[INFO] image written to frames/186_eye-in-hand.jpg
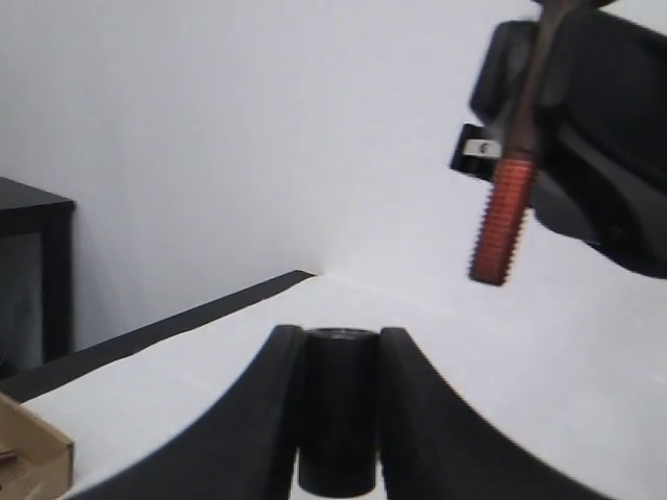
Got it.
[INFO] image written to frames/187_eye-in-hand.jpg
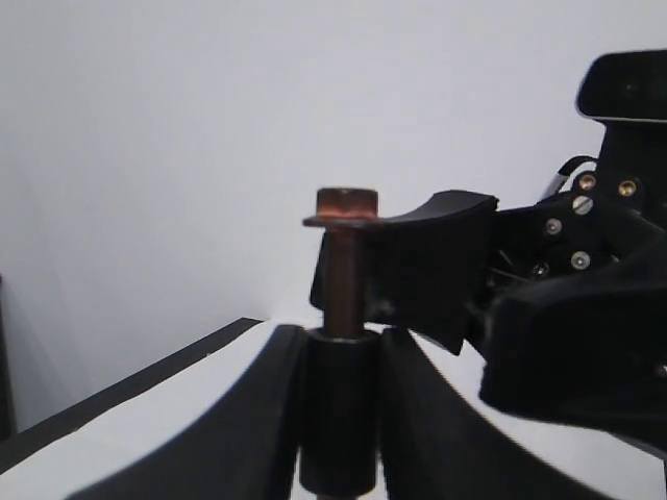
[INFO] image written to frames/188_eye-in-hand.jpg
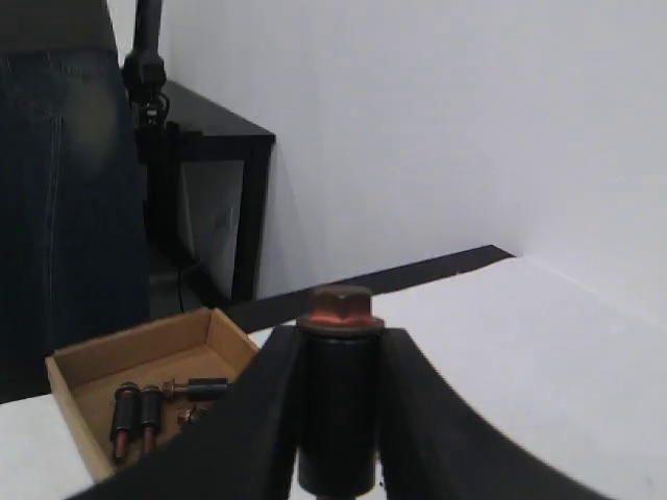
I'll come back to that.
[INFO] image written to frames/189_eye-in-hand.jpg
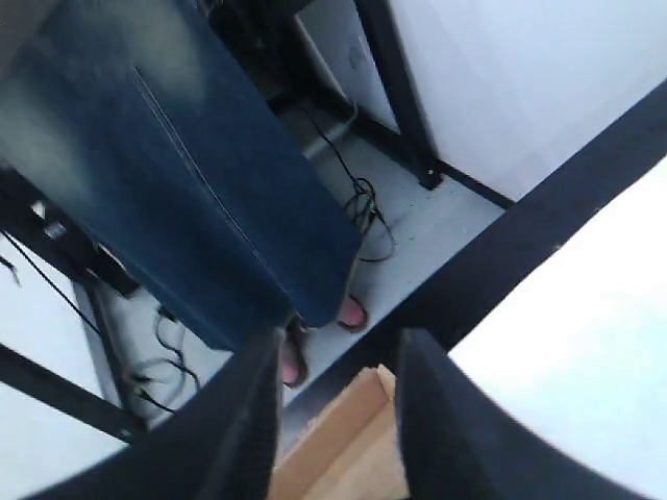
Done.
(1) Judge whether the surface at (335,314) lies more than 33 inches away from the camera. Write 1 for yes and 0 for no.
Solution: 1
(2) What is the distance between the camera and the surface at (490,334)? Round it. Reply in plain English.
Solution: 15 inches.
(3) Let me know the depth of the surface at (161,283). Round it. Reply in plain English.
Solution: Estimated at 37 inches.
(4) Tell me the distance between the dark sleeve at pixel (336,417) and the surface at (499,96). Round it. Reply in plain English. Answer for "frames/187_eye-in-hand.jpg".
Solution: It's about 25 inches.
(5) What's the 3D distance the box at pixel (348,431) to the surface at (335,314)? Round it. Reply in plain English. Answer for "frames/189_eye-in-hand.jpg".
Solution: About 33 inches.
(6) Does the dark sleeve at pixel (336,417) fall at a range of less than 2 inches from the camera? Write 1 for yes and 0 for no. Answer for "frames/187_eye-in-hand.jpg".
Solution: 0
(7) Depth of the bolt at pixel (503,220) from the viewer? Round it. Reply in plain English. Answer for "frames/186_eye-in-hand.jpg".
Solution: Approximately 4 inches.
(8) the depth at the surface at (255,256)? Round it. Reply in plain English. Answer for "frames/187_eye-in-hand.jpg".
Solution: I'd estimate 36 inches.
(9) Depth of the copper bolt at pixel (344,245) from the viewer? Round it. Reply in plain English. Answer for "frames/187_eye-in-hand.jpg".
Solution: Looks like 4 inches.
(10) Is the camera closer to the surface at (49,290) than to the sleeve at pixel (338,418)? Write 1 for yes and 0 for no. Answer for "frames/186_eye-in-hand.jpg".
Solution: 0
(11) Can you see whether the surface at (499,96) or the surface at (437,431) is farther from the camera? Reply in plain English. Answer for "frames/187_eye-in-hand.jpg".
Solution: It would be the surface at (499,96).
